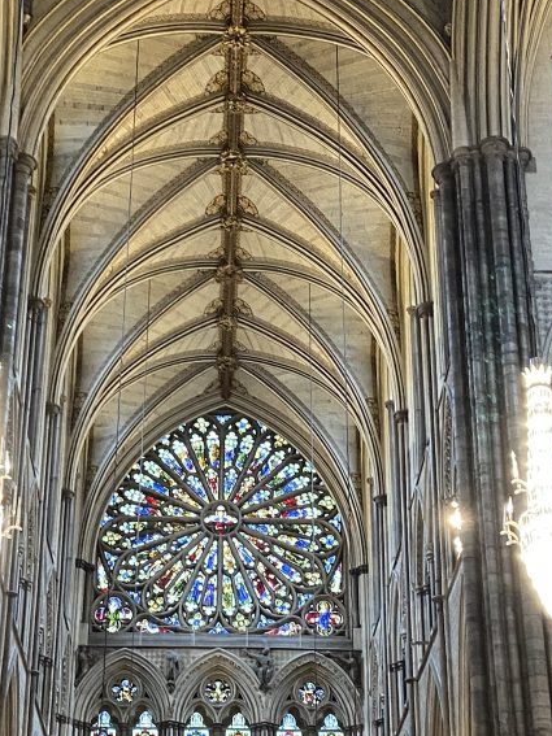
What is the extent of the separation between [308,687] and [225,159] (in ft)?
40.4

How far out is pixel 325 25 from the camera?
2365cm

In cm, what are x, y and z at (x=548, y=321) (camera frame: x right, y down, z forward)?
(352, -60, 1916)

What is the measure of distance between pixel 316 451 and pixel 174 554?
414 cm

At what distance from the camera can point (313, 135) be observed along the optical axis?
25.7 meters

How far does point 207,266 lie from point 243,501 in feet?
21.7

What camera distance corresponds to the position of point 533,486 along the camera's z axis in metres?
11.4

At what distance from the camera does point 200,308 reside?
105ft

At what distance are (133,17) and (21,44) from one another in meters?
2.05

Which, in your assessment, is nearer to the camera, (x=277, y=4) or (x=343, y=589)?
(x=277, y=4)

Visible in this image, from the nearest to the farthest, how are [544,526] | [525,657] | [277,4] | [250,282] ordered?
[544,526] → [525,657] → [277,4] → [250,282]

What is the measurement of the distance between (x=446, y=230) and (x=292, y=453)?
15.3 metres

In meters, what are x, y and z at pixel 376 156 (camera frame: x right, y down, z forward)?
(1.66, -3.53, 24.74)

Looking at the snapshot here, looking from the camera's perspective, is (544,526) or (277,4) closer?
(544,526)

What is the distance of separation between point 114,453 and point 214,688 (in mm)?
5807

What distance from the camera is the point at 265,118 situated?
2654 cm

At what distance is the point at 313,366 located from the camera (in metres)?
32.4

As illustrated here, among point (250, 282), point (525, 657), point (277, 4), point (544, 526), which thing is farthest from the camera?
point (250, 282)

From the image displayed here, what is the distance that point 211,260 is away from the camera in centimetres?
3017

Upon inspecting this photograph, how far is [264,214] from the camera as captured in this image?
2890cm

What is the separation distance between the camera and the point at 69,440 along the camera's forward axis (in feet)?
99.1

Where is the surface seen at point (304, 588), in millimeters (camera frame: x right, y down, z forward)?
(656, 5068, 33593)
